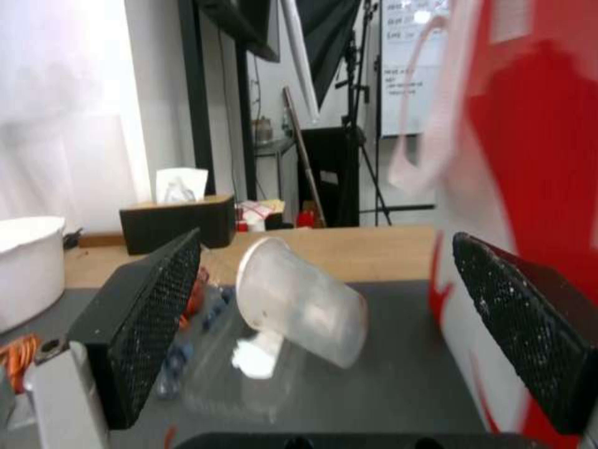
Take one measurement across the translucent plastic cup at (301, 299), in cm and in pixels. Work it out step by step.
Physical span ≈ 15.6 cm
Edge pixels: (238, 271), (367, 328)
Span in pixels = √((367 - 238)² + (328 - 271)²) = 141 px
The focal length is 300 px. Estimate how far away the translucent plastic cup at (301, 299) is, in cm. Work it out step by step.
Depth = focal length × physical span / span in pixels = 300 × 15.6 / 141 = 33.2 cm
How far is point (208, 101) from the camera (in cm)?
94.2
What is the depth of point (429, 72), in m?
2.232
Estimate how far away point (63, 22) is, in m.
0.690
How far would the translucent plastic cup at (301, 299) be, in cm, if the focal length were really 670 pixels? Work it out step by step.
Depth = focal length × physical span / span in pixels = 670 × 15.6 / 141 = 74.1 cm
